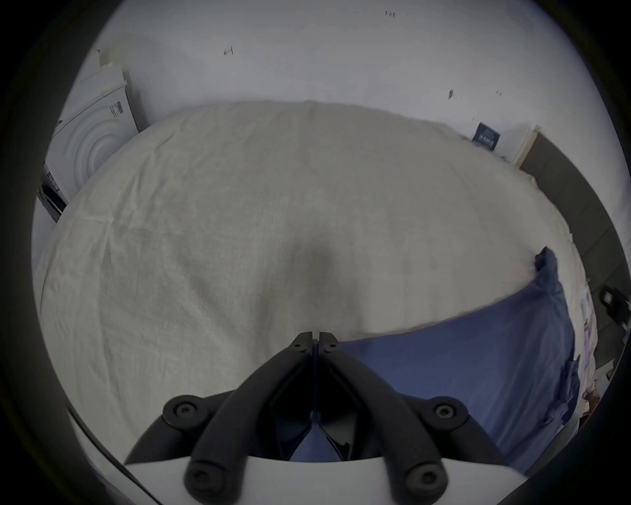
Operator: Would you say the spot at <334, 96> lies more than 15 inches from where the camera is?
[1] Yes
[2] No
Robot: 1
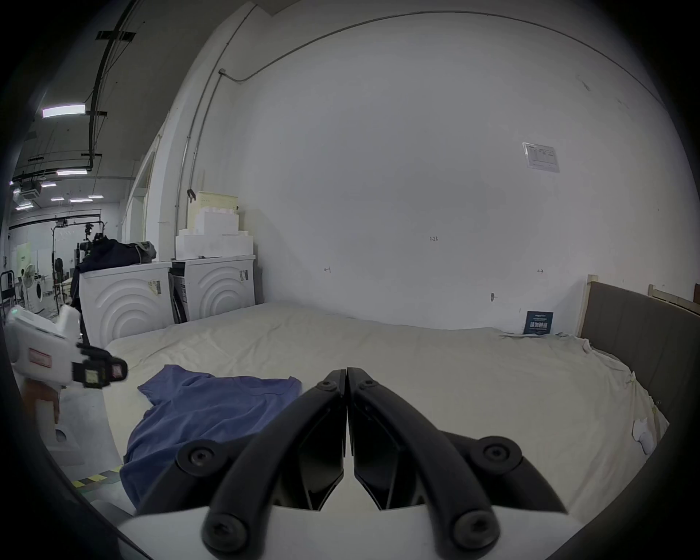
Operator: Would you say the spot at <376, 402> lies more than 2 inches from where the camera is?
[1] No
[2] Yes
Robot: 2
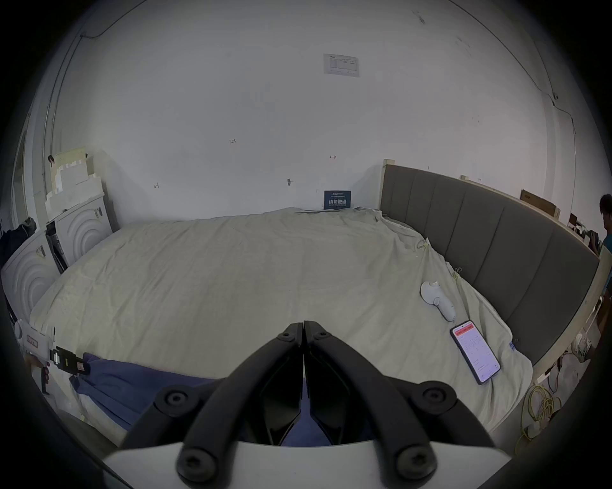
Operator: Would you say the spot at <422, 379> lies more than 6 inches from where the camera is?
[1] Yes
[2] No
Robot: 1
